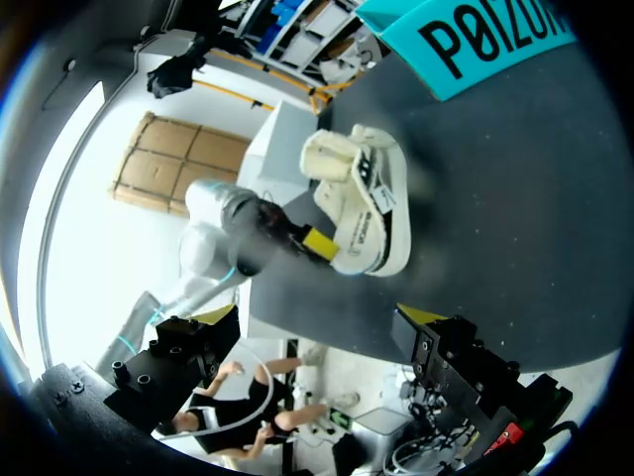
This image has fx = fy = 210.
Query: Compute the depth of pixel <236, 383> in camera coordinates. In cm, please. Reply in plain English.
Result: Looking through the camera, pixel <236, 383> is about 135cm away.
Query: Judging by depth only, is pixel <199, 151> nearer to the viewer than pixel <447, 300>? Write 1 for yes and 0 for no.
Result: 0
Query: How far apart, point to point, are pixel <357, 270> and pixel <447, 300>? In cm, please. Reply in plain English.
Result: Pixel <357, 270> and pixel <447, 300> are 12cm apart.
